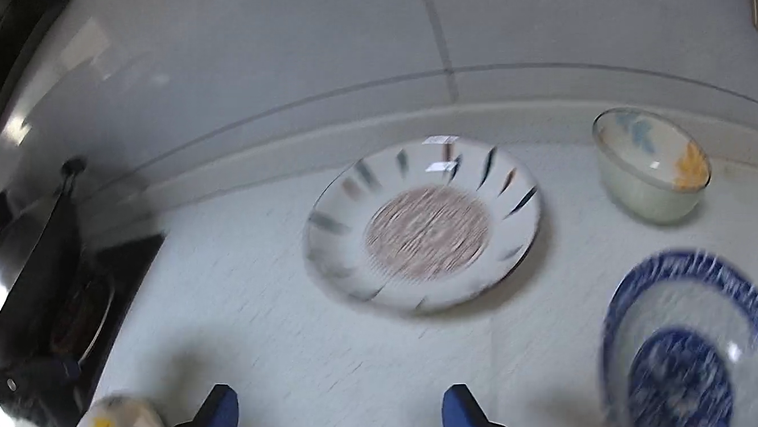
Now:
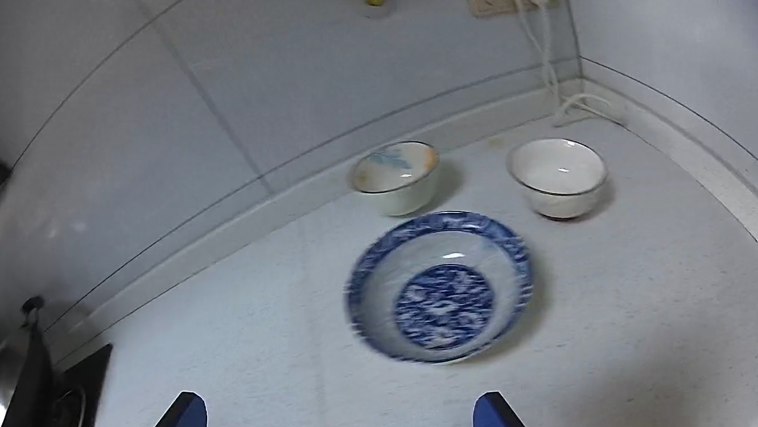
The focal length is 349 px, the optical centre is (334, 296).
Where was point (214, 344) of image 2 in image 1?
[314, 297]
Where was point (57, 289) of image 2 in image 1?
[113, 150]
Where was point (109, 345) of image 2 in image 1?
[160, 234]
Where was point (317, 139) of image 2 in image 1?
[544, 56]
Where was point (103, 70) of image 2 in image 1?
out of view
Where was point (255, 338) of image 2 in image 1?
[389, 317]
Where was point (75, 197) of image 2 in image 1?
[157, 34]
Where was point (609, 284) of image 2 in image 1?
out of view
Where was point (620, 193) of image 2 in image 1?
out of view
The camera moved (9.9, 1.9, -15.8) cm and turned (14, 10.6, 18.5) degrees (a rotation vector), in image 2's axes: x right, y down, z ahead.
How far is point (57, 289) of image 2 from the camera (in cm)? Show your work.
In image 1: (113, 150)
Lens distortion: too large to triangulate
Depth ≈ 55.0 cm
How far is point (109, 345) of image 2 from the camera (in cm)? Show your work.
In image 1: (160, 234)
Lens distortion: too large to triangulate
Depth ≈ 56.3 cm
